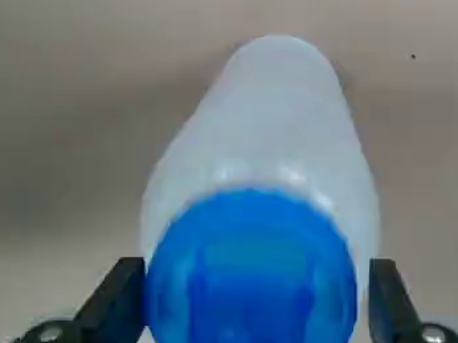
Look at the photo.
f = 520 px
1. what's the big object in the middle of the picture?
it's a bottle with a screw-on style lid.
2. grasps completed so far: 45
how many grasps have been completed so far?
45 grasps have been completed so far.
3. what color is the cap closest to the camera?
bright blue
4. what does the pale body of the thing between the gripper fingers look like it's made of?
it looks like it's made of cloudy plastic.
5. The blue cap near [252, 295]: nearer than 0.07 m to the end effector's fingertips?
Yes.
